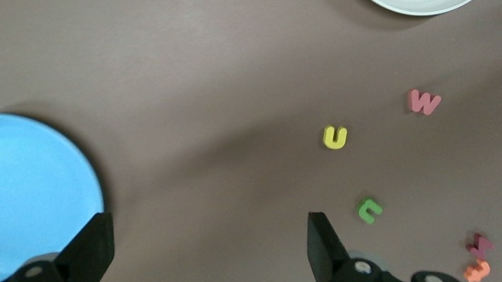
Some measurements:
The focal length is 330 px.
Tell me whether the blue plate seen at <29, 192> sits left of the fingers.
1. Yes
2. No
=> 1
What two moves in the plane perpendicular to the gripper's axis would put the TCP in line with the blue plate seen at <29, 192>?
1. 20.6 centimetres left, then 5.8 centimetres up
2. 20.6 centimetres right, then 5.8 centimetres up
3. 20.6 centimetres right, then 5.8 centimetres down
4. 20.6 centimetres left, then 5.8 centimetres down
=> 4
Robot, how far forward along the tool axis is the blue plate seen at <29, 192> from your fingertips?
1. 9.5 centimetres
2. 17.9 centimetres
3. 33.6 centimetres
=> 2
